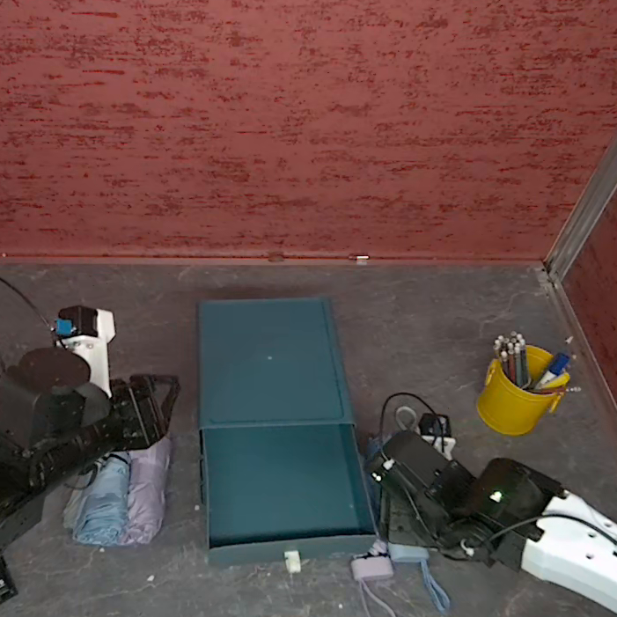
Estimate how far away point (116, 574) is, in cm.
86.3
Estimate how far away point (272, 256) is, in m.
1.265
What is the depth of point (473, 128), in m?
1.046
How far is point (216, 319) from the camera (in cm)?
85.8
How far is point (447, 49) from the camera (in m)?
0.939
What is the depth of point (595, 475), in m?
0.964
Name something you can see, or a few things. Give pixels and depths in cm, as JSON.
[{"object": "pens in cup", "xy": [511, 348], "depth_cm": 89.4}, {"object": "yellow pen cup", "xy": [512, 408], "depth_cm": 95.1}]
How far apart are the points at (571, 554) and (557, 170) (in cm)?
82.0
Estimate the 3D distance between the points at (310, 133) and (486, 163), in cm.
31.5
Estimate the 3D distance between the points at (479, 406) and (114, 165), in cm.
72.8
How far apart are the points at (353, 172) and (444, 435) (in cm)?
55.7
